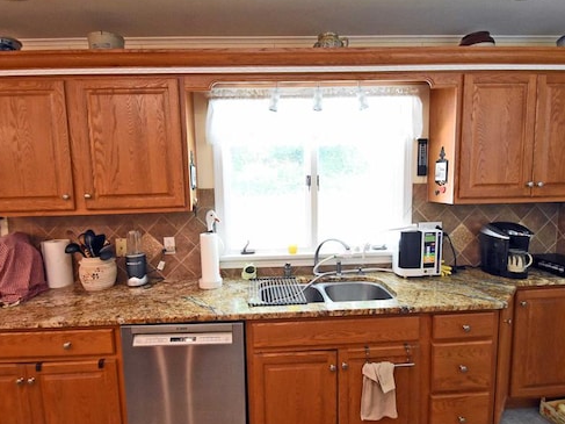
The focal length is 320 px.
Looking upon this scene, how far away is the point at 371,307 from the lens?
1658 mm

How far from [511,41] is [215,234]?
2413 millimetres

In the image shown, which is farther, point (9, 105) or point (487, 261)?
point (487, 261)

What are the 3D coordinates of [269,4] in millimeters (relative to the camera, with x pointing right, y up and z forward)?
(-70, 1102, 1705)

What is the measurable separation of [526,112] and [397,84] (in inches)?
30.0

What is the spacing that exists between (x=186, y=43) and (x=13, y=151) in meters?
1.20

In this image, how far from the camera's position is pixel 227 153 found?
2.21 metres

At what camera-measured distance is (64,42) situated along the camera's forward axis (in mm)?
2052

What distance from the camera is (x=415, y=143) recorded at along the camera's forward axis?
2264 millimetres

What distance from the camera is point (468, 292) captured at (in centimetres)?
185

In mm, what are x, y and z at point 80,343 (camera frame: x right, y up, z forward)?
(-1012, -656, 1580)

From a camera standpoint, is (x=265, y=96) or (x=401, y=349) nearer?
(x=401, y=349)

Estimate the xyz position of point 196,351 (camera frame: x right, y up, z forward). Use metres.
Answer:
(-0.43, -0.70, 1.60)

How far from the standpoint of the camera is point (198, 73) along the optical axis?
5.90 feet

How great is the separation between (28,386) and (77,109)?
1460mm

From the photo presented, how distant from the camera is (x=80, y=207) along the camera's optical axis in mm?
1826

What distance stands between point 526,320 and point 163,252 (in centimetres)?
237

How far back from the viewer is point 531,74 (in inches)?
75.8

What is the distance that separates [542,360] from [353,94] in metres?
2.07

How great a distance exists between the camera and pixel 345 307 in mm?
1667

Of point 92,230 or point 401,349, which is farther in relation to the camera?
point 92,230
